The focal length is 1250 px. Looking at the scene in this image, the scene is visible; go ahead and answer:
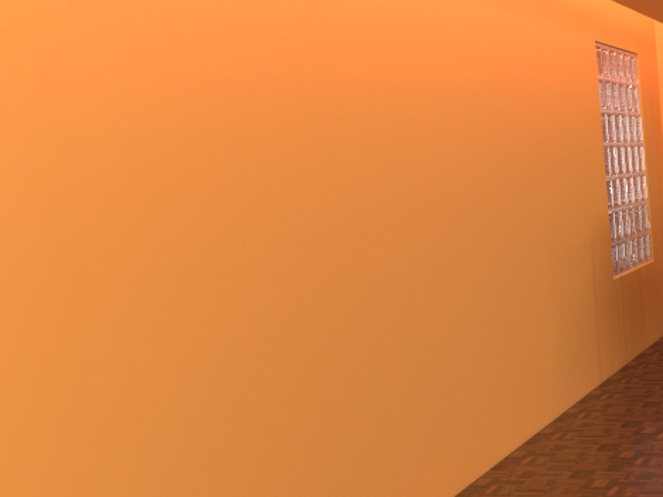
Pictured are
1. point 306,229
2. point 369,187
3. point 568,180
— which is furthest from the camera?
point 568,180

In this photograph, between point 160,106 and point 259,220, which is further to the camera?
point 259,220

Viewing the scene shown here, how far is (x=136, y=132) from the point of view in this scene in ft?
8.70

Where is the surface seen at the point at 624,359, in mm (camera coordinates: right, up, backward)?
(1555, -590, -6599)

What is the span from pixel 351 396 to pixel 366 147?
2.45ft

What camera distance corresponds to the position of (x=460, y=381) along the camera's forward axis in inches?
170

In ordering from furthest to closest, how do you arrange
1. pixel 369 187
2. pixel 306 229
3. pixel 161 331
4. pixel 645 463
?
pixel 645 463 > pixel 369 187 > pixel 306 229 > pixel 161 331

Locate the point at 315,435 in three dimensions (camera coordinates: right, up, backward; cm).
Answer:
(-4, -49, -331)

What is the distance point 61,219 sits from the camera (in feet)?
7.90

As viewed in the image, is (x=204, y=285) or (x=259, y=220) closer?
(x=204, y=285)

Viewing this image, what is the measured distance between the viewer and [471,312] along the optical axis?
14.7 ft

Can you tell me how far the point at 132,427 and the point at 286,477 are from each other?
0.68 metres

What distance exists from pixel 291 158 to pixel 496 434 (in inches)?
70.5

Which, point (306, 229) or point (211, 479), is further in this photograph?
point (306, 229)

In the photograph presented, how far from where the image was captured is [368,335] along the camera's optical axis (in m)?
3.65

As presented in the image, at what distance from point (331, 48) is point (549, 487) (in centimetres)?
168

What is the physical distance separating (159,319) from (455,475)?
184 cm

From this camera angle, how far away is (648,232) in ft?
24.4

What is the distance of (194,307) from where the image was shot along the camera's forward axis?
281cm

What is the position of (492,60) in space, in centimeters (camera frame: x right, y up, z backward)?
(63, 74, -487)

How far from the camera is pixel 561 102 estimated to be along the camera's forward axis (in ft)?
18.9

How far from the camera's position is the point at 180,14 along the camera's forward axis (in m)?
2.84

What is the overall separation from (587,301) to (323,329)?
2873mm
